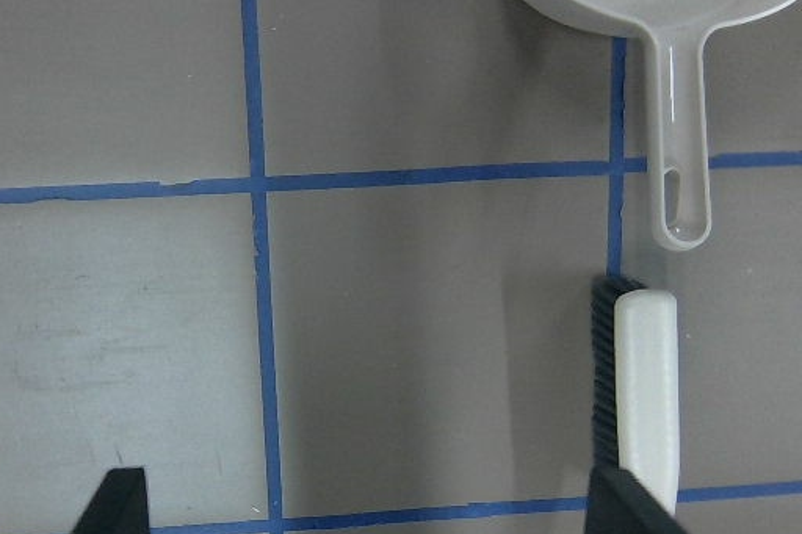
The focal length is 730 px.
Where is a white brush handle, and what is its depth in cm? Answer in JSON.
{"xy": [647, 375], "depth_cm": 45.1}
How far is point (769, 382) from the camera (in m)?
0.520
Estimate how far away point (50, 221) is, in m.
0.472
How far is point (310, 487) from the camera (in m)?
0.512
